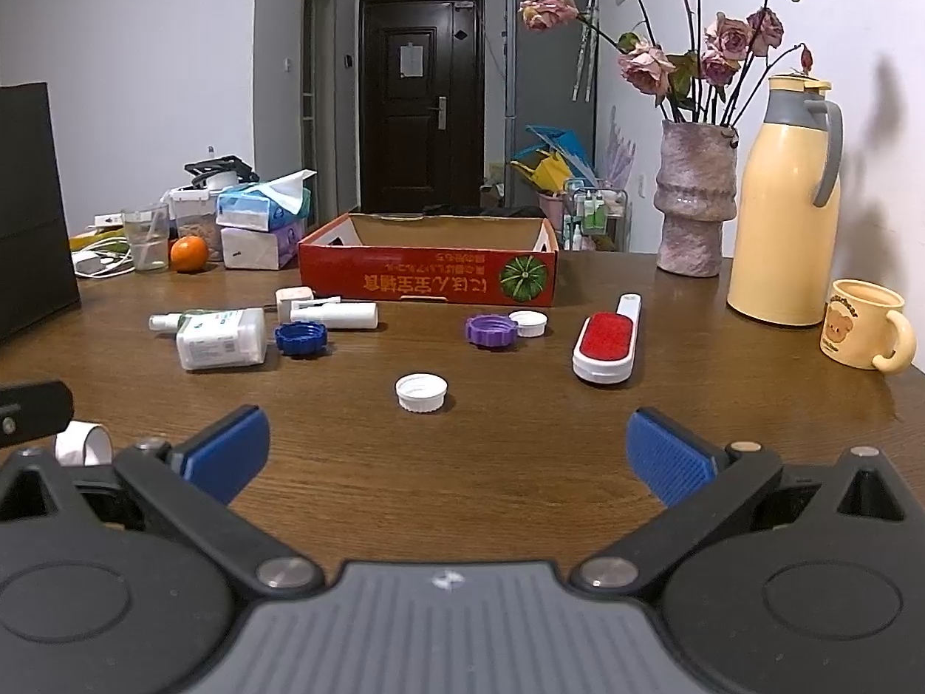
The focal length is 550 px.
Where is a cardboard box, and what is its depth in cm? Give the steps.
Position in the image: (360, 256)
Endpoints: (298, 254), (556, 264)
Apparent size = sqrt((556 - 298)**2 + (264 - 254)**2) = 258 px
True size ~ 32.4 cm
Distance from the camera = focal length * true size / apparent size = 550 * 32.4 / 258 = 69.1 cm
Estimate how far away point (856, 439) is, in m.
0.359
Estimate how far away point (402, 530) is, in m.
0.304
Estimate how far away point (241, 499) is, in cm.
32.0
